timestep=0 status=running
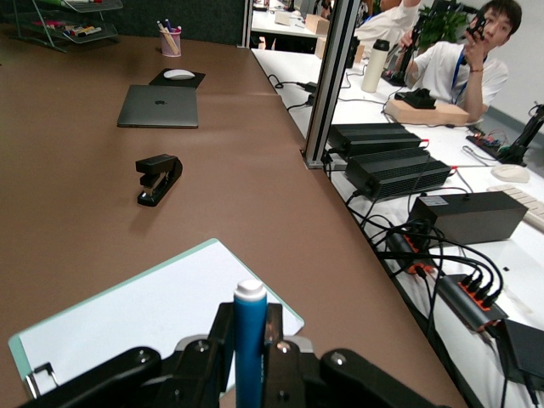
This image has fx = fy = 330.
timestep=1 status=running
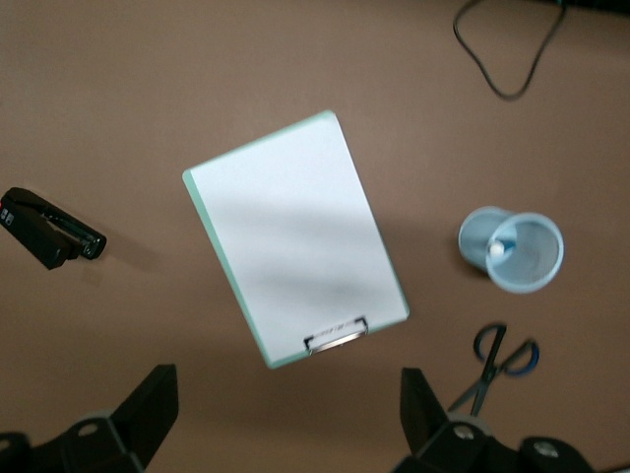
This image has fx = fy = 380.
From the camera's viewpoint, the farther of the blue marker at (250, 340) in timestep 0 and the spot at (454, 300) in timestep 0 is the spot at (454, 300) in timestep 0.
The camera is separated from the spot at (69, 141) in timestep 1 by 51.3cm.
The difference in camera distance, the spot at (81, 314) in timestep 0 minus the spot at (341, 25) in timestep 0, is -22.0cm.
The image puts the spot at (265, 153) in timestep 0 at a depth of 85.7cm.
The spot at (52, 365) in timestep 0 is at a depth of 37.8cm.
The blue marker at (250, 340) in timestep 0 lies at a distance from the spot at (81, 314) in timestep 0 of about 38.8cm.
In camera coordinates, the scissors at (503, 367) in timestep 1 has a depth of 55.6cm.
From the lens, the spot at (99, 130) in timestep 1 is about 51.0cm away.
